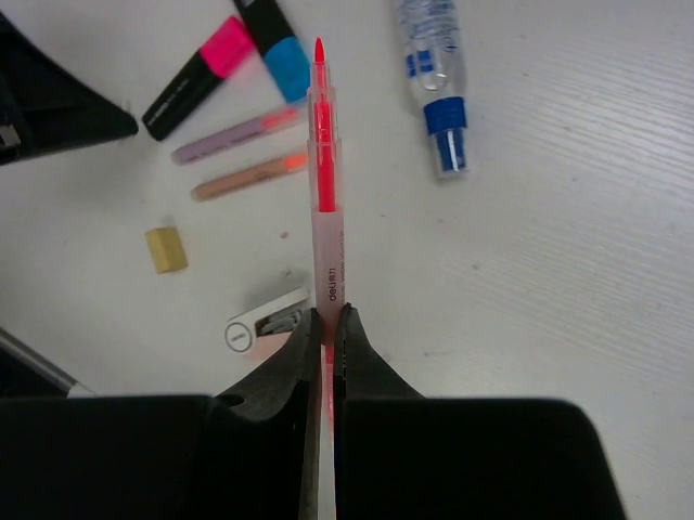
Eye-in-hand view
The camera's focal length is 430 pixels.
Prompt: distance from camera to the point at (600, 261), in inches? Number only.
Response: 9

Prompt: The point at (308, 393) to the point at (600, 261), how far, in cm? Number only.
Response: 21

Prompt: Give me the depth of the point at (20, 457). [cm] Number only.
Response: 3

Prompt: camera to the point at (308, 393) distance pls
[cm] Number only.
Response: 8

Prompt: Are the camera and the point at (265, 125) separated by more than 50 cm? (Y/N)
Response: N

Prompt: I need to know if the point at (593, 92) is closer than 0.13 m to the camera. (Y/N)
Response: N

